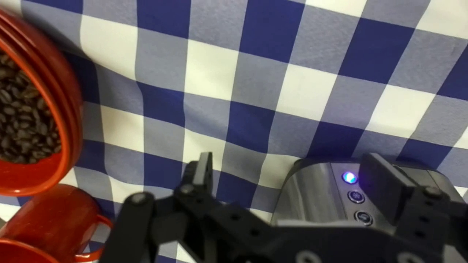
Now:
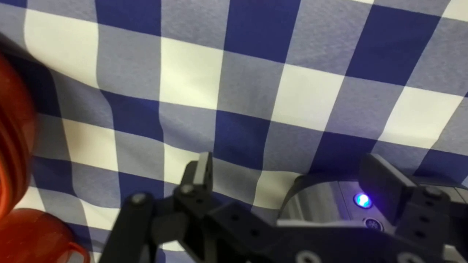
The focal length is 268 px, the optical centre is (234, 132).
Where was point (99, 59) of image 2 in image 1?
[137, 56]
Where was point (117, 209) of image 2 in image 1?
[140, 186]
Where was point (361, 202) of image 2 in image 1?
[348, 179]
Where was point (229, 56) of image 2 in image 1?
[243, 56]
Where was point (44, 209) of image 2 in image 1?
[77, 184]
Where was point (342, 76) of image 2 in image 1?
[335, 75]
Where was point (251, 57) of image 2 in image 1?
[261, 57]
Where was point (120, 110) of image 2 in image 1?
[150, 99]
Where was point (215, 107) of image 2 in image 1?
[229, 98]
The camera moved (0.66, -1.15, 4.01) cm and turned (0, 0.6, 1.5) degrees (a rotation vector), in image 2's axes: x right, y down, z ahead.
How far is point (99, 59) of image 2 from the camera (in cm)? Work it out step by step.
Same point in image 1: (137, 56)
Lens distortion: small
Without the rotation = (137, 56) rotated by (0, -0.6, -1.5) degrees = (132, 58)
Shift in x = 132 - 99 = 33 px
Pixels from centre = 132 - 234 = -102 px
Depth = (focal length * move right - pixels from centre * move ahead) / shift = (268 * 0.66 - (-102) * 4.01) / 33 = (176.88 - (-409.02)) / 33 = 585.9 / 33 = 17.8 cm
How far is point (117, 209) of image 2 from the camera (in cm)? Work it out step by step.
Same point in image 1: (140, 186)
Lens distortion: small
Without the rotation = (140, 186) rotated by (0, -0.6, -1.5) degrees = (138, 189)
Shift in x = 138 - 117 = 21 px
Pixels from centre = 138 - 234 = -96 px
Depth = (focal length * move right - pixels from centre * move ahead) / shift = (268 * 0.66 - (-96) * 4.01) / 21 = (176.88 - (-384.96)) / 21 = 561.84 / 21 = 26.8 cm
